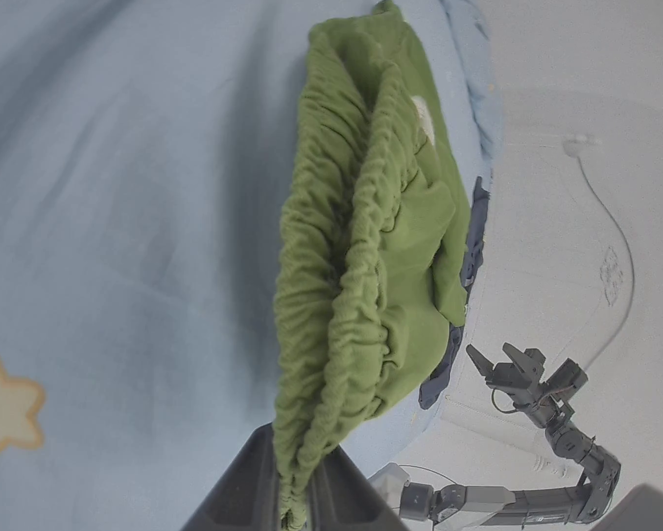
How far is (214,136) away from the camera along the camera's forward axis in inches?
3.37

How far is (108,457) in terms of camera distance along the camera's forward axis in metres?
0.055

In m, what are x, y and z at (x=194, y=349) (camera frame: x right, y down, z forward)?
(-0.054, 0.033, 0.088)

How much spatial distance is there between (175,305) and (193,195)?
41mm

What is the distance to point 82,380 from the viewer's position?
5.2 cm

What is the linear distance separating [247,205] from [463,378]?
1.010m

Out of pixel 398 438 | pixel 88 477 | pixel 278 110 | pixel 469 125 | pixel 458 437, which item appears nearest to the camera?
pixel 88 477

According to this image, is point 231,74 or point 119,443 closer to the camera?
point 119,443

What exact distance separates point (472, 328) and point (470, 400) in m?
0.265

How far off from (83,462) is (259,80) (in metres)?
0.171

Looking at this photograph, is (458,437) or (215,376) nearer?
(215,376)

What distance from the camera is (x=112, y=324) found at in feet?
0.204

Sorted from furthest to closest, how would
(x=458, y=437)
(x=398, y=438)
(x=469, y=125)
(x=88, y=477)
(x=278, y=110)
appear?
1. (x=458, y=437)
2. (x=469, y=125)
3. (x=398, y=438)
4. (x=278, y=110)
5. (x=88, y=477)

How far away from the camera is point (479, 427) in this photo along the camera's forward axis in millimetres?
743

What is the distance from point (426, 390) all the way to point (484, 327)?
0.563 metres

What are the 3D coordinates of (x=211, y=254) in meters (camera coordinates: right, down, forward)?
(-0.046, -0.005, 0.092)

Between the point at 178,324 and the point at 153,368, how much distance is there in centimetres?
1.9

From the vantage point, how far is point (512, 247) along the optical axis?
94.6 cm

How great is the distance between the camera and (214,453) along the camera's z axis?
0.317ft

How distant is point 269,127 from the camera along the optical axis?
10.6 centimetres

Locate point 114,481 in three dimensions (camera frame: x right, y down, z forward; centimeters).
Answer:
(-8.4, 8.5, 5.5)

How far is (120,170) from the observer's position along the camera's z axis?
0.198ft

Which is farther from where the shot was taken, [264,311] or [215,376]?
[264,311]
